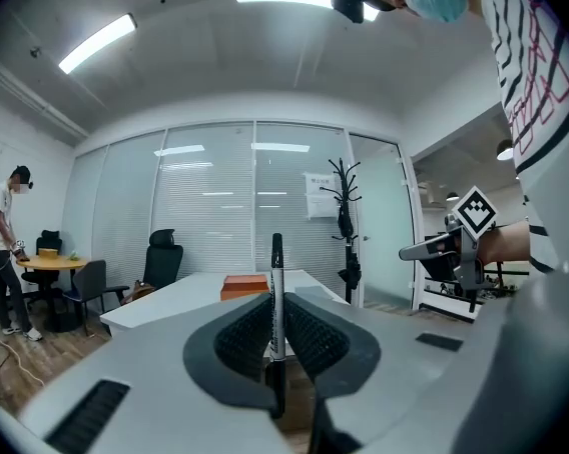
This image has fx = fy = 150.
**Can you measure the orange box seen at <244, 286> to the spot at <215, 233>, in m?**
0.748 meters.

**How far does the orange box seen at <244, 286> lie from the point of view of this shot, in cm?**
80.2 centimeters.

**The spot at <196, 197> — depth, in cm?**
135.0 centimeters.

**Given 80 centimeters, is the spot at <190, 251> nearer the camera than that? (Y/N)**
N.

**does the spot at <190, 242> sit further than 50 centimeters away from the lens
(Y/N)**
Y.

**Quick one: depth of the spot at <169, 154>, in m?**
1.338 meters.

